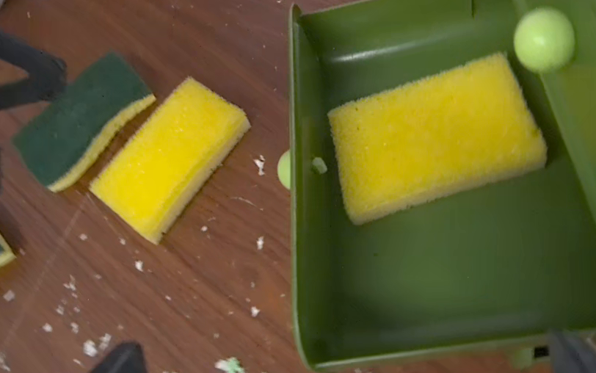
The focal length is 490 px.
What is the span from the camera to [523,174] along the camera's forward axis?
28.9cm

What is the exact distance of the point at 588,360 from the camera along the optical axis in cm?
8.6

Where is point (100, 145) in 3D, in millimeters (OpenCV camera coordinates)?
(-174, -37, 450)

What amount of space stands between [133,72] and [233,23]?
0.110 metres

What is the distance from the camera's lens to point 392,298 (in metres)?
0.285

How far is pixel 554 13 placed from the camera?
177 millimetres

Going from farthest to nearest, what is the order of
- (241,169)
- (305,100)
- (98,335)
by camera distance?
(241,169) → (98,335) → (305,100)

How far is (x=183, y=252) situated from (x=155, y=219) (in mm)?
32

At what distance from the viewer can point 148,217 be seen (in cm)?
39.4

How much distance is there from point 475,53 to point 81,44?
411 mm

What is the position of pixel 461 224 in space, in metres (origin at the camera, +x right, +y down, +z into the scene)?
(0.095, 0.018, 0.289)

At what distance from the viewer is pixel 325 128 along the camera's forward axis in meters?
0.319

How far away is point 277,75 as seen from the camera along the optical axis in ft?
1.536

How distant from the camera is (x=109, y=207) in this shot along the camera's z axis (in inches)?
17.03

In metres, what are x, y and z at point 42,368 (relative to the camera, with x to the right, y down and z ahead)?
(-0.176, 0.113, 0.384)

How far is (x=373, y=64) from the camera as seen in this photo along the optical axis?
1.089ft

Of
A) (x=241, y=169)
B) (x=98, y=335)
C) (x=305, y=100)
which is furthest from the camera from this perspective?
(x=241, y=169)

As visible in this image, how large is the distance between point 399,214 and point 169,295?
0.619 feet

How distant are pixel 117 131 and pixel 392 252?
0.292 metres

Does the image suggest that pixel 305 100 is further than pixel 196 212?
No

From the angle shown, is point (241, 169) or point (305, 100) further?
point (241, 169)

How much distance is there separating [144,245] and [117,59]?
185 millimetres
